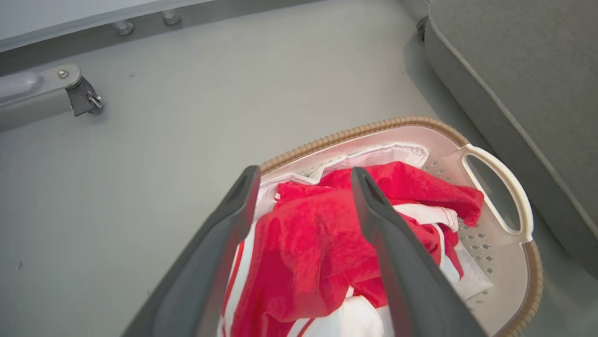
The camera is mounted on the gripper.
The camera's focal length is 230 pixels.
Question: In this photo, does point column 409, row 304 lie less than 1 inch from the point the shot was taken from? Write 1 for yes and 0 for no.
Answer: 0

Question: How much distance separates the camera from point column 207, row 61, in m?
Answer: 0.489 meters.

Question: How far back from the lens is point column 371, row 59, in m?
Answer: 0.518 meters.

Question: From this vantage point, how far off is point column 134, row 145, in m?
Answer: 0.413 meters.

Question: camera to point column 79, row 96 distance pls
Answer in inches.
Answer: 15.0 inches.

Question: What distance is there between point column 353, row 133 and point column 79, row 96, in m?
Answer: 0.476 meters.

